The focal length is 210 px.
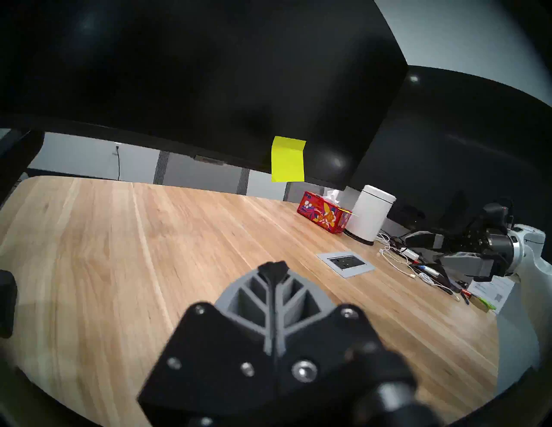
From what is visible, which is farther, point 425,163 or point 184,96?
point 425,163

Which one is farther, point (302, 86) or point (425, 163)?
point (425, 163)

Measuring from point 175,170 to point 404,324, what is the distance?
3.199ft

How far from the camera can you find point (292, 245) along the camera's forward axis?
0.656m

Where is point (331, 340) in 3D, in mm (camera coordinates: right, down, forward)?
(17, 39, 60)

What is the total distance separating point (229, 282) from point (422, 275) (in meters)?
0.874

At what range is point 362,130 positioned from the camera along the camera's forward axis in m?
0.430

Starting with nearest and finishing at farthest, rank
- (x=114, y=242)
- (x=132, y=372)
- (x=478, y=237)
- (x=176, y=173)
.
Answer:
(x=132, y=372), (x=478, y=237), (x=114, y=242), (x=176, y=173)

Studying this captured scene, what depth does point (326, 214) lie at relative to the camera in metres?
0.979

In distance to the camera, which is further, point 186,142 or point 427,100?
point 427,100

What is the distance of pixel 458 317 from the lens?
586mm

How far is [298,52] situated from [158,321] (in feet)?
1.333

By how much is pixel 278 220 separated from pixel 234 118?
0.617 meters

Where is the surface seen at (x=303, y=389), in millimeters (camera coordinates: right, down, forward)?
(7, 45, 47)

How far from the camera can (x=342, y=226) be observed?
39.59 inches

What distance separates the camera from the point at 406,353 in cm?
36.4

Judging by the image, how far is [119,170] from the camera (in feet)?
6.766

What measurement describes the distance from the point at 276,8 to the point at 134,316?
42.4cm

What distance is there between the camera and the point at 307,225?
94.1 centimetres

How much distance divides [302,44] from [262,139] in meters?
0.139

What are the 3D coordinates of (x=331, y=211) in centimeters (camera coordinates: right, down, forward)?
(26.3, -0.3, 96.6)

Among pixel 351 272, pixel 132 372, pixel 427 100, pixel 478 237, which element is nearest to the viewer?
pixel 132 372

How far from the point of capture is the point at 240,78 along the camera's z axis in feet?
0.775
